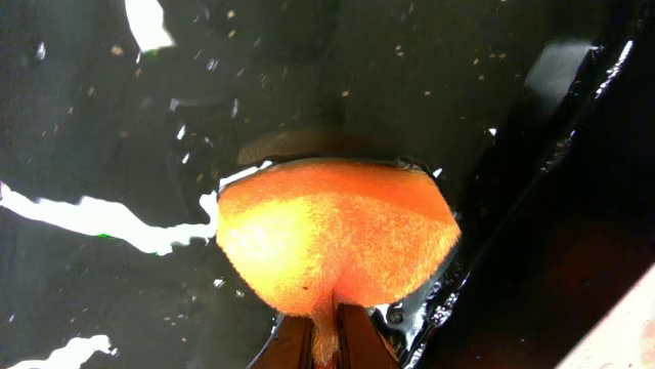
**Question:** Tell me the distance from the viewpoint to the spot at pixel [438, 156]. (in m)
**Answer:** 0.096 m.

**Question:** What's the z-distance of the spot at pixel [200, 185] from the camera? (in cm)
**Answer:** 8.9 cm.

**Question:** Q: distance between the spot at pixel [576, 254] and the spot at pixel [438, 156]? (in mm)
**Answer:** 43 mm.

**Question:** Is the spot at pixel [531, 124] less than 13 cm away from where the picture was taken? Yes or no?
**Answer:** Yes.

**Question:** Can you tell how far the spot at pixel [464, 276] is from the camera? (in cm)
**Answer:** 11.5 cm.

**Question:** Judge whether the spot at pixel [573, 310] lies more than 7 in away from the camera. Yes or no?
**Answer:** No.

